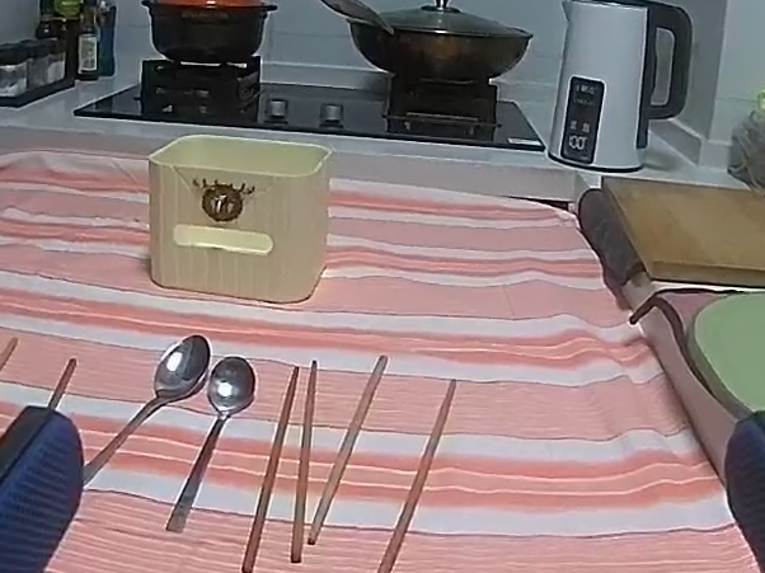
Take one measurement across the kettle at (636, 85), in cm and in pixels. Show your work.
True size ~ 18.2 cm
Edges: (560, 76), (686, 91)
Apparent size = sqrt((686 - 560)**2 + (91 - 76)**2) = 127 px
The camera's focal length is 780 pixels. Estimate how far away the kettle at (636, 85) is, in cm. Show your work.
Distance = focal length * true size / apparent size = 780 * 18.2 / 127 = 111.8 cm
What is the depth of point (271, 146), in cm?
81.3
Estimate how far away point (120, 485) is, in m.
0.43
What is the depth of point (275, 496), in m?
0.45
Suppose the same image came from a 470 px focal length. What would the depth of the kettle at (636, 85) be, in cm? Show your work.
Distance = focal length * true size / apparent size = 470 * 18.2 / 127 = 67.4 cm
